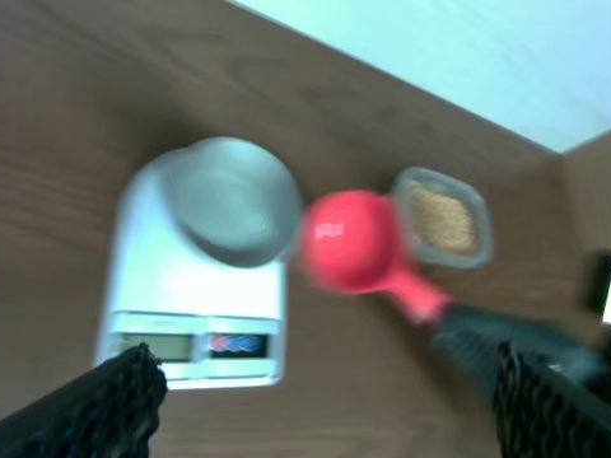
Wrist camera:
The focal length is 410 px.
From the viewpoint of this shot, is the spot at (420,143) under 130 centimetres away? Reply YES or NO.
YES.

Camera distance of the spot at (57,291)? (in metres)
0.346

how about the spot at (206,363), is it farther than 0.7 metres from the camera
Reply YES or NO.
NO.

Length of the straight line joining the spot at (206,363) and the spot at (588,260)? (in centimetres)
76.7

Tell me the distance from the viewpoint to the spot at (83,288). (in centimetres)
35.6

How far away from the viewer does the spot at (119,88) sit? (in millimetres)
427

